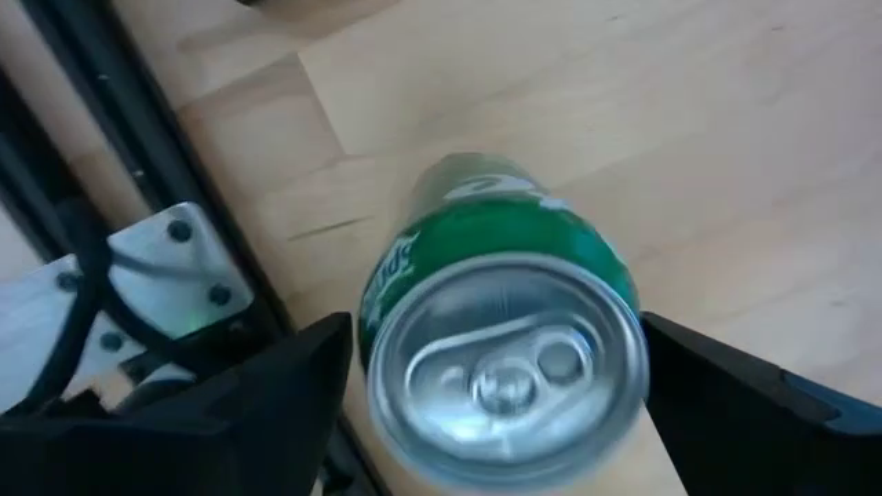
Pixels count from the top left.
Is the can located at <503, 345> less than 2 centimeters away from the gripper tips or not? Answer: No.
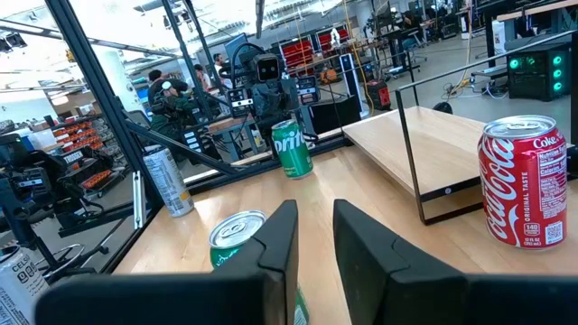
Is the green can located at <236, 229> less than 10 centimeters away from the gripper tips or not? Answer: No.
